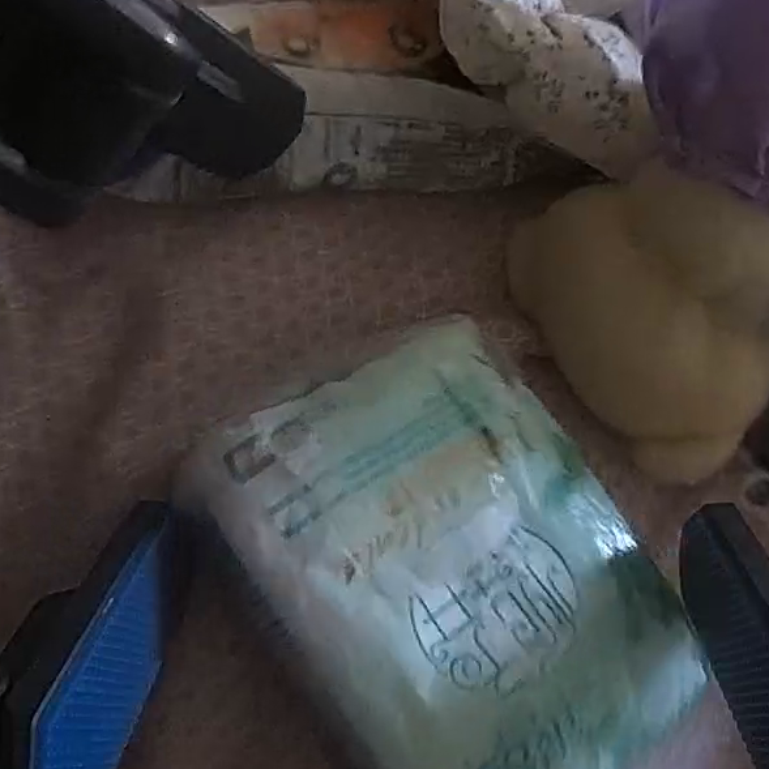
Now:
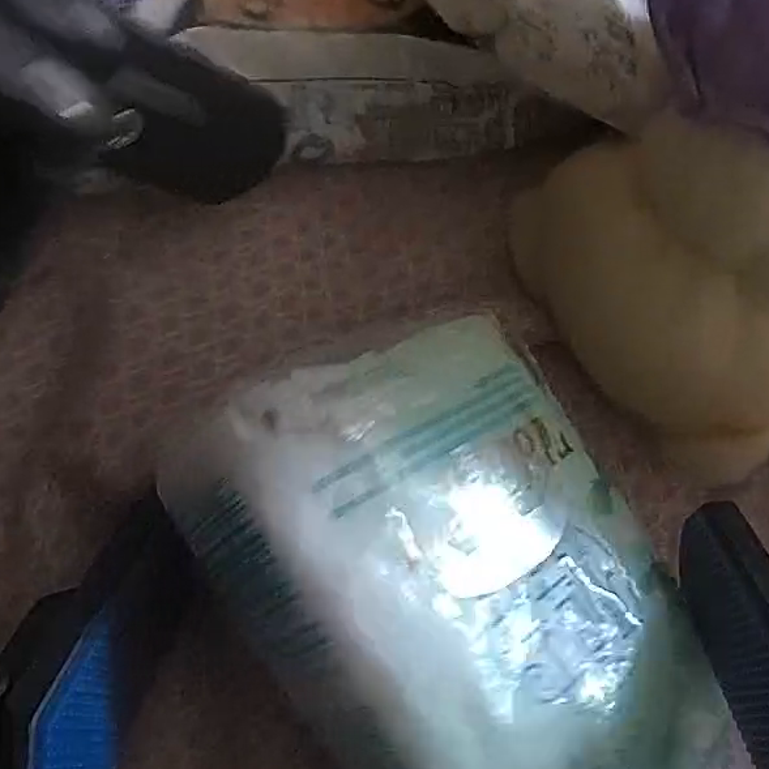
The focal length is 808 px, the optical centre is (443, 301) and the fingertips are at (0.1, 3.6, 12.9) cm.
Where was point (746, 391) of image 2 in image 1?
[709, 406]
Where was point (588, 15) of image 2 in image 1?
[590, 77]
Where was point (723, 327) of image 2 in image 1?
[694, 349]
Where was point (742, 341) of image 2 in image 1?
[709, 362]
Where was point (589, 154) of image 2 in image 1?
[584, 194]
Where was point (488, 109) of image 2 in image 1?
[494, 150]
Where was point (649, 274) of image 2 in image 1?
[633, 301]
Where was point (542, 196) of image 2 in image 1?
[540, 227]
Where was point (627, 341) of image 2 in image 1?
[609, 358]
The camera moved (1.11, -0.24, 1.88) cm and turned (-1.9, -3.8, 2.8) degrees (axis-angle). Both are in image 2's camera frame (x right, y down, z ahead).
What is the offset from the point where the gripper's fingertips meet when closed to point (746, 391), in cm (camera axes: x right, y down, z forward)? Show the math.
In image 1: (709, 406)
Lens distortion: noticeable, but triangulation still works here
With the camera's turn undone = (709, 406) rotated by (1.9, 3.8, -2.8) degrees = (773, 366)
Shift in x = 773 - 746 = 27 px
Pixels from centre = 773 - 443 = 330 px
Depth = (focal length * move right - pixels from centre * move ahead) / shift = (808 * 1.11 - 330 * 1.88) / 27 = (896.88 - 620.4) / 27 = 276.48 / 27 = 10.2 cm
Right of the camera ≈ 4.1 cm
Down from the camera ≈ 1.2 cm
From the fingertips = (right, down, depth) - fingertips = (4.1, 1.2, 10.2) - (0.1, 3.6, 12.9) = (4.0, -2.4, -2.7) cm
Between the fingers? no
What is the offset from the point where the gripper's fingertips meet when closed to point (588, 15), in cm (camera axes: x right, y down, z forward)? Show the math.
In image 1: (590, 77)
Lens distortion: noticeable, but triangulation still works here
With the camera's turn undone = (590, 77) rotated by (1.9, 3.8, -2.8) degrees = (636, 36)
Shift in x = 636 - 588 = 48 px
Pixels from centre = 636 - 443 = 193 px
Depth = (focal length * move right - pixels from centre * move ahead) / shift = (808 * 1.11 - 193 * 1.88) / 48 = (896.88 - 362.84) / 48 = 534.04 / 48 = 11.1 cm
Right of the camera ≈ 2.1 cm
Down from the camera ≈ -4.2 cm
From the fingertips = (right, down, depth) - fingertips = (2.1, -4.2, 11.1) - (0.1, 3.6, 12.9) = (2.0, -7.8, -1.8) cm
Between the fingers? no
